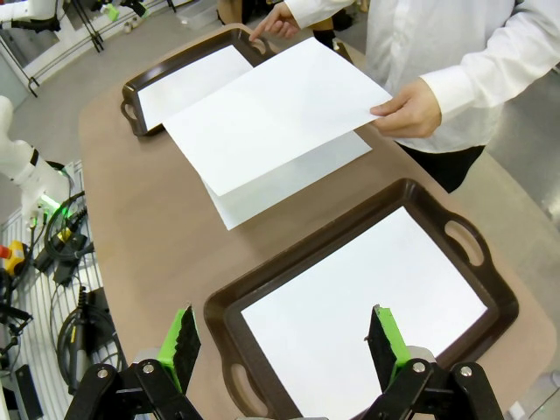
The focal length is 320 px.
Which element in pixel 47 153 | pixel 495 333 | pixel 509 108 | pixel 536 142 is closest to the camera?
pixel 495 333

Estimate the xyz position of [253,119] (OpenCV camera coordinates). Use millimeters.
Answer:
(-42, -144, 448)

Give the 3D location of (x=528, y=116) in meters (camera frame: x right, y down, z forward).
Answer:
(1.656, -0.674, 1.576)

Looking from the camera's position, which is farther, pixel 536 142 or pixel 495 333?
pixel 536 142

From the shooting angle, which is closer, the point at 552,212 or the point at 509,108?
the point at 552,212

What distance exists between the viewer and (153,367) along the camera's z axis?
0.302 ft

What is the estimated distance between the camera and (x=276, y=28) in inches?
22.71

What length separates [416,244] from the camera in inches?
17.52

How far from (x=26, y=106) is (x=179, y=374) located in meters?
4.514

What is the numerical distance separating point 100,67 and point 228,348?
140.74 inches

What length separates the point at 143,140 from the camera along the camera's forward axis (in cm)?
67.4

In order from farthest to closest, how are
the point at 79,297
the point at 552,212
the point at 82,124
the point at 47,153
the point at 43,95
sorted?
the point at 43,95 > the point at 47,153 > the point at 552,212 > the point at 82,124 > the point at 79,297

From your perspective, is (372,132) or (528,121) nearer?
(372,132)

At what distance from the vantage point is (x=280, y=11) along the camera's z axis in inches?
21.70

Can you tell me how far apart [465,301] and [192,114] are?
50.5 centimetres

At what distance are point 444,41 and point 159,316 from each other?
2.201 feet

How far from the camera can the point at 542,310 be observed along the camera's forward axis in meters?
0.357

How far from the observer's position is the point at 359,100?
1.416 ft

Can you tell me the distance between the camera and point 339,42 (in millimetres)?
2106

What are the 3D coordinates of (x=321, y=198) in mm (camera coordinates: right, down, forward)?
(65, -32, 519)

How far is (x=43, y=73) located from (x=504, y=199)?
16.320ft

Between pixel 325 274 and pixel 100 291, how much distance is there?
0.548m

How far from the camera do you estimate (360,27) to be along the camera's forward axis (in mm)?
2284
